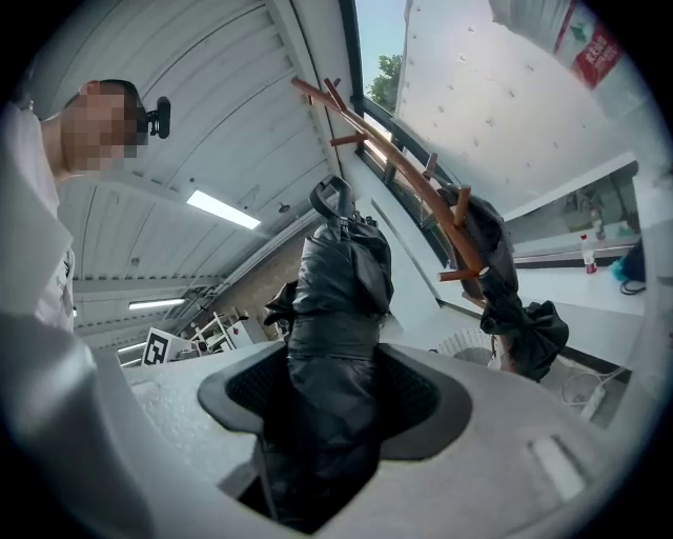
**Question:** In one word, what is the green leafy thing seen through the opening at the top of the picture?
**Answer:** Tree

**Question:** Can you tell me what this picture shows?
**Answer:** A fisheye view of a room with a ribbed white ceiling, showing a black bundle with a strap in the middle, a wooden rack with pegs holding dark items, and a person at the left with a device on their head.

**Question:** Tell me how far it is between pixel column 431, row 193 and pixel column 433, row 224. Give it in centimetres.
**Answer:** Looks like 185.5 centimeters.

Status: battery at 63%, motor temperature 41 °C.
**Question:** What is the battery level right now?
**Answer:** It's at 63%.

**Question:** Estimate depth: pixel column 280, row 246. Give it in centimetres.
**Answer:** Pixel column 280, row 246 sits about 352.9 centimeters away.

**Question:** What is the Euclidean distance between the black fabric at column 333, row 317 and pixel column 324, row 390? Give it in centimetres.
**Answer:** Straight line: 4.5 centimeters.

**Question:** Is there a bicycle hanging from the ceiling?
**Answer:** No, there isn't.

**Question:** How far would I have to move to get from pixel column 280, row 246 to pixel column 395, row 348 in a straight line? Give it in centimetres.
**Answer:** It's about 369.5 centimeters.

